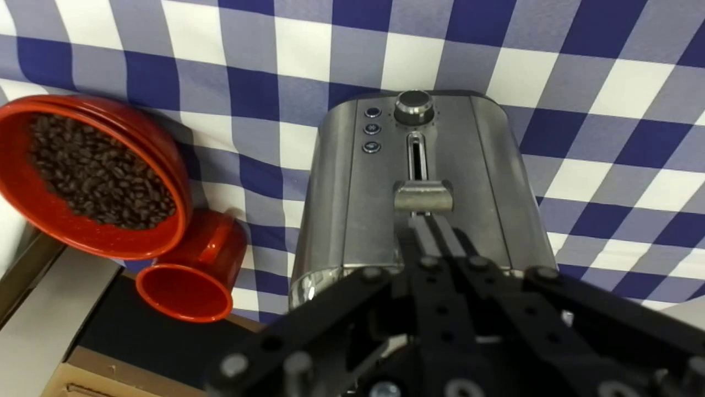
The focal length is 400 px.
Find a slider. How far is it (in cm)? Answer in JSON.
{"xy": [423, 197], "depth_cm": 19.2}
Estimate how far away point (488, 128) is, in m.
0.264
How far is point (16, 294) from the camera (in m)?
0.639
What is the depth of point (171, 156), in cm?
31.5
